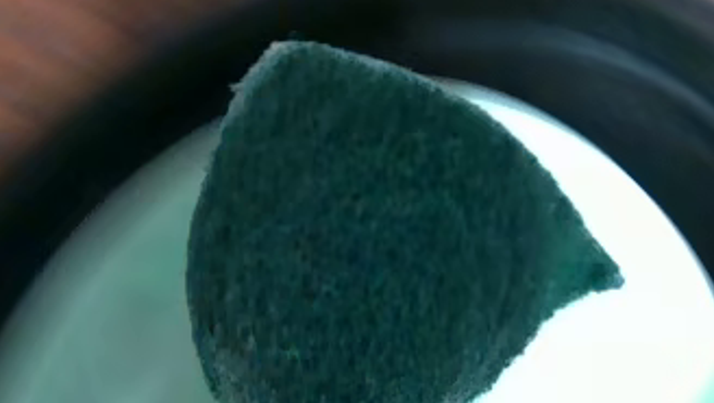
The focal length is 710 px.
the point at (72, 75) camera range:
14 cm
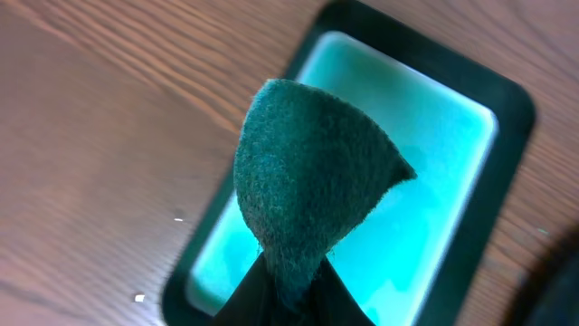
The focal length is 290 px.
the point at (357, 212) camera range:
8 cm
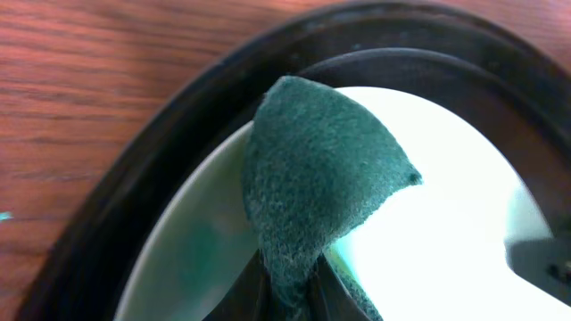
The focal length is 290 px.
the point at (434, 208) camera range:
14 cm
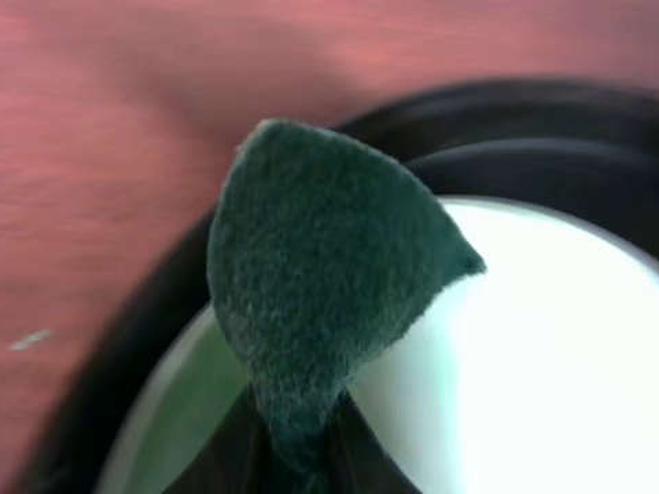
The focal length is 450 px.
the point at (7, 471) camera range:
11 cm
